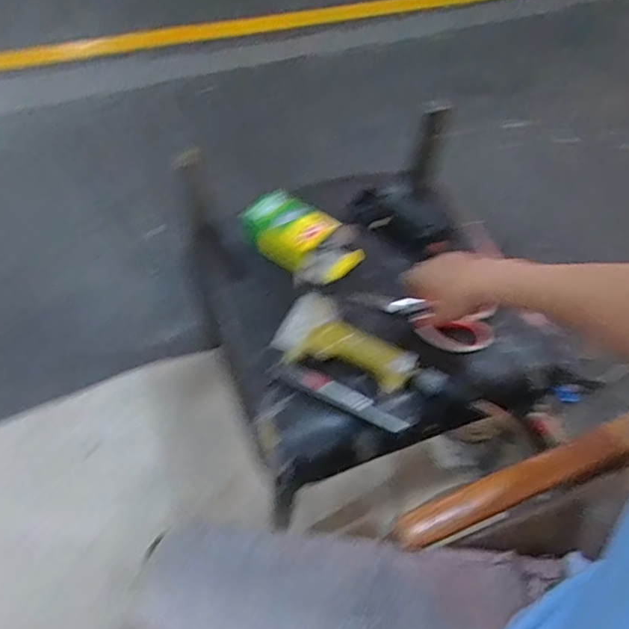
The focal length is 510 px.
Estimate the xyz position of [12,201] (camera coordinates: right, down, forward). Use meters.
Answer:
(-0.738, -0.276, 1.247)

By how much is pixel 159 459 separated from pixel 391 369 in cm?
67.1

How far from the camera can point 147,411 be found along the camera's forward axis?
1.142m

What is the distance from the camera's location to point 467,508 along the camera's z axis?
53.3cm

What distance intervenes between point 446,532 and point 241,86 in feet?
4.801

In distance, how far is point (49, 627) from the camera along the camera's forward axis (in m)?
0.910

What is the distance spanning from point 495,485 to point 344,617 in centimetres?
21.8

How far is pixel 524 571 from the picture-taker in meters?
0.474

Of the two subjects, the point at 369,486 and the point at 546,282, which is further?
the point at 369,486

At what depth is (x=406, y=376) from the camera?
65.0 cm

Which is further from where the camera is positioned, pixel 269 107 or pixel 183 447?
pixel 269 107

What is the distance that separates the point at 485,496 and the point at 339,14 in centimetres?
247.8

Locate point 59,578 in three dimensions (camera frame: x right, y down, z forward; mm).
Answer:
(-466, 482, 945)

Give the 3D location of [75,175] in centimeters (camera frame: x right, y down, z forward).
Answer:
(-65.3, -37.9, 139.6)

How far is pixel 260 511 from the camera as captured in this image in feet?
3.185

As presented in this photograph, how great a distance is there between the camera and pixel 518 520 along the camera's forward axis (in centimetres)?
62.5

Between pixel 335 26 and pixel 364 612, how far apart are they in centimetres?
270.5

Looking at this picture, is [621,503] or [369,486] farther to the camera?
[369,486]

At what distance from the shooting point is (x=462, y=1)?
2.162m

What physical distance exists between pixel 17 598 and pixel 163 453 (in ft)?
1.136

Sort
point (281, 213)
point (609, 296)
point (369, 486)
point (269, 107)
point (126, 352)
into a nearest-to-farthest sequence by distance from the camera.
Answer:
point (609, 296), point (281, 213), point (369, 486), point (126, 352), point (269, 107)

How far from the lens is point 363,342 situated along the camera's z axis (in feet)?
2.199

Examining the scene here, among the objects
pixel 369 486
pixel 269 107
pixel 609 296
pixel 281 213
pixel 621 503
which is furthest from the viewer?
pixel 269 107
